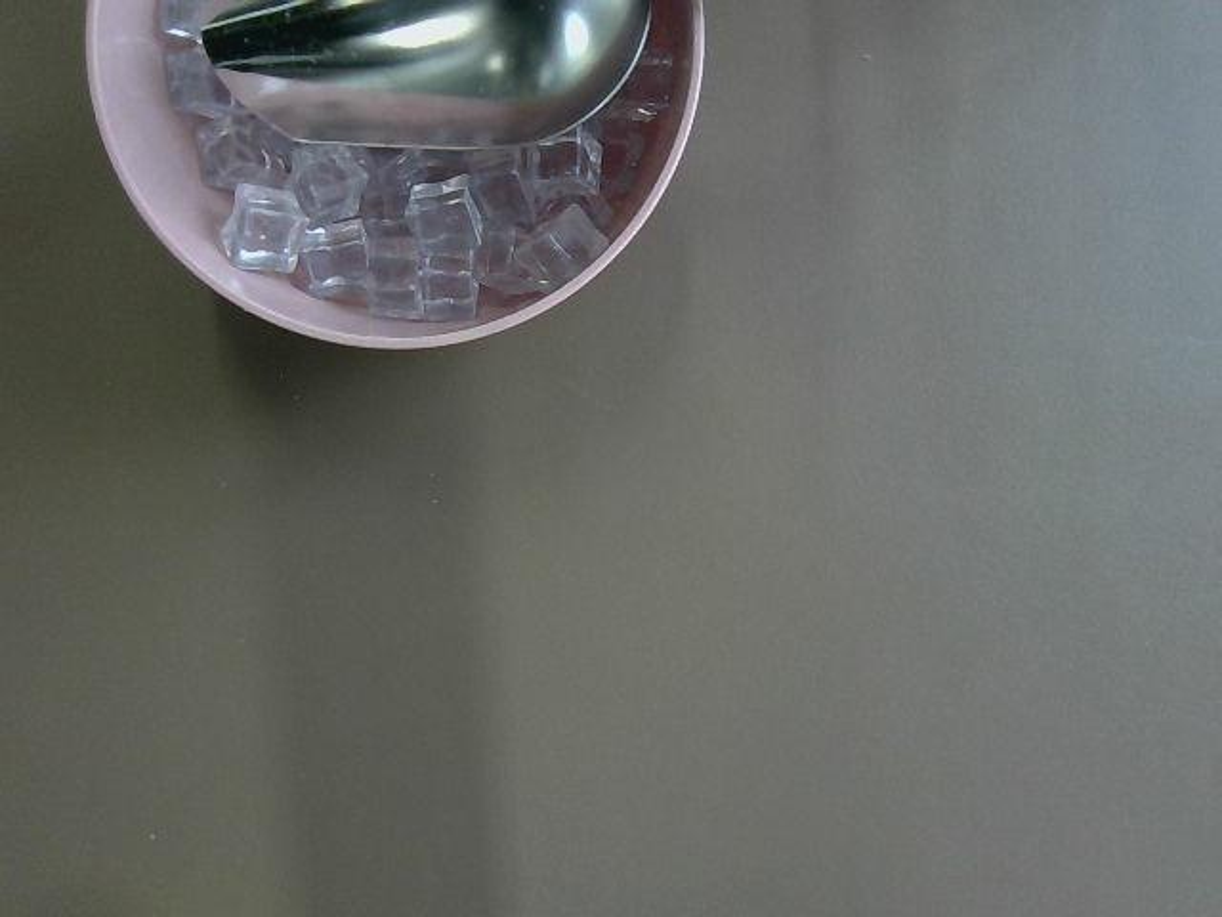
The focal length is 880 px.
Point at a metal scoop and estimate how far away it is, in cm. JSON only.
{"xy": [451, 75], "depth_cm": 28.8}
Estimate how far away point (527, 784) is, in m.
0.391
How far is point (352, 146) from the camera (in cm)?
31.8
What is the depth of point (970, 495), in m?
0.390
